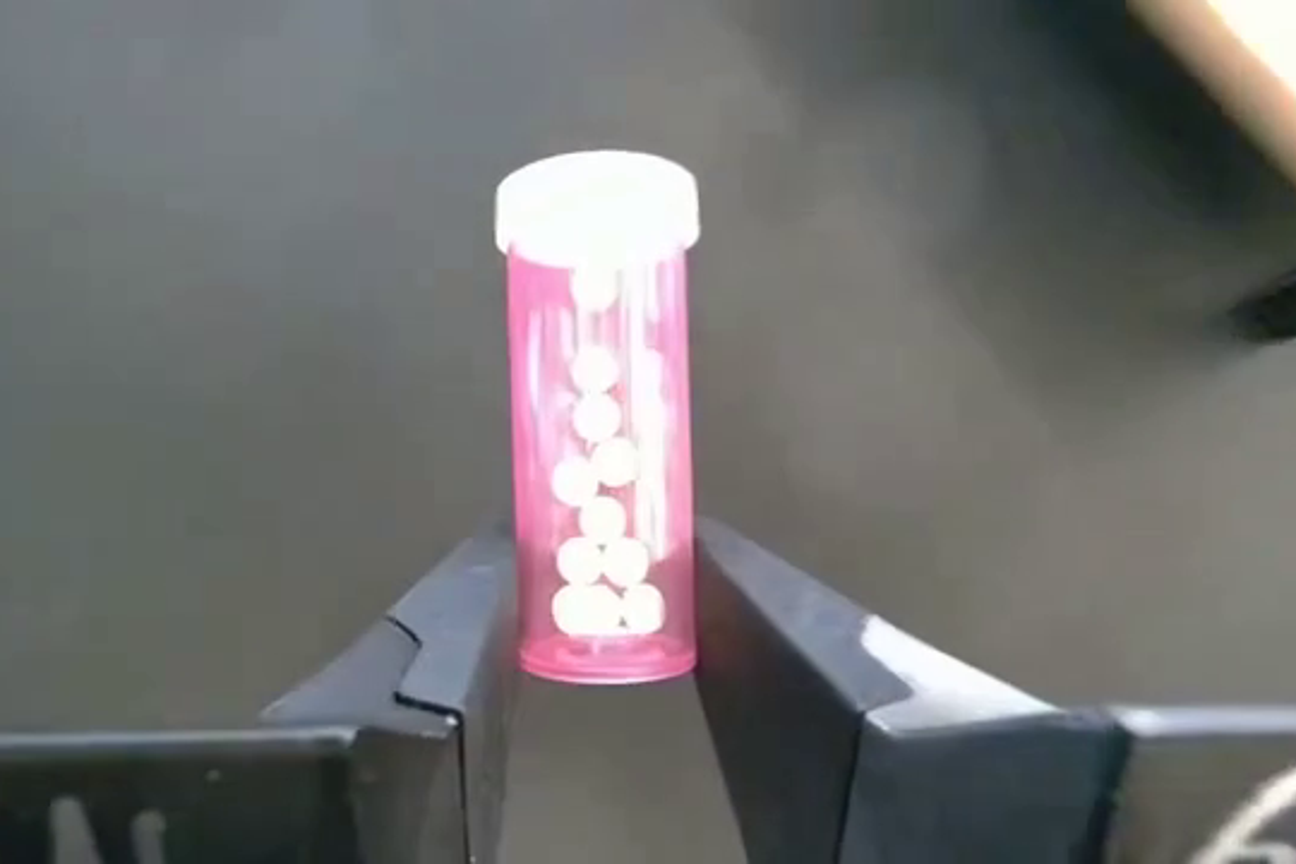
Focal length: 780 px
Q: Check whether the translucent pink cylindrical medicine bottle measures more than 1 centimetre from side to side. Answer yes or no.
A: Yes
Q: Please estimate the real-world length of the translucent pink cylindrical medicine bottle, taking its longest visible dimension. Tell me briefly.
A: Looks like 6.6 centimetres.
